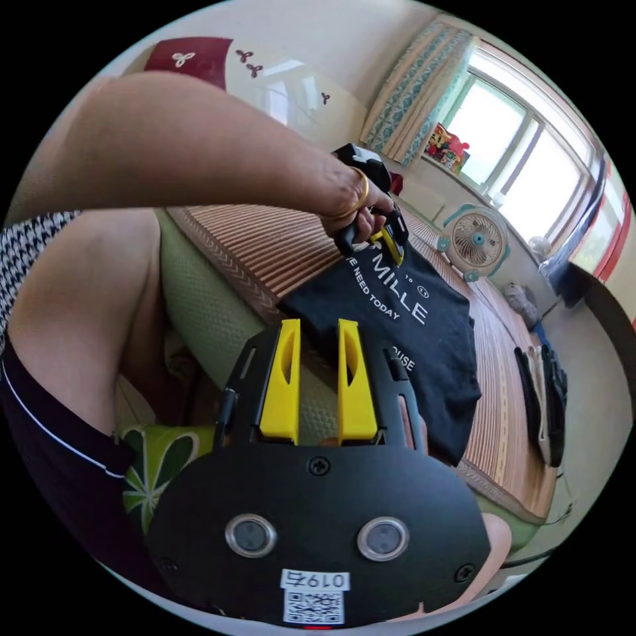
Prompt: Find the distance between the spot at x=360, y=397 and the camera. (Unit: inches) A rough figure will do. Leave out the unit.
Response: 3

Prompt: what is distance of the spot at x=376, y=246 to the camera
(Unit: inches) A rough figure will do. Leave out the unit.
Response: 15

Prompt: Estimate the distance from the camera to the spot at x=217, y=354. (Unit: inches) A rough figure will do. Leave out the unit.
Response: 9

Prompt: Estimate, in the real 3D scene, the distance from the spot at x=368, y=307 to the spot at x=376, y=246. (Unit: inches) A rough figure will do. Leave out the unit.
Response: 7

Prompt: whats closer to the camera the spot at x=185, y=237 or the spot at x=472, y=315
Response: spot at x=185, y=237

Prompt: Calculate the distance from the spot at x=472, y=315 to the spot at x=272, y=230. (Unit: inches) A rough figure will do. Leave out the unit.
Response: 25

